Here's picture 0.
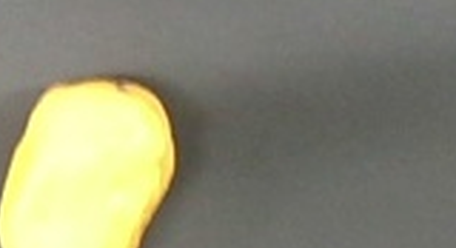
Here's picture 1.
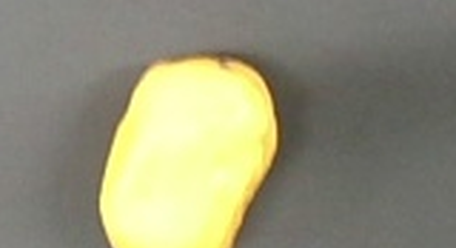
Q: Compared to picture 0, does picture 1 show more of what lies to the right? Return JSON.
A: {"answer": "no"}
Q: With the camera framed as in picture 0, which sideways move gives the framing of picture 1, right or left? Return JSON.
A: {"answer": "left"}
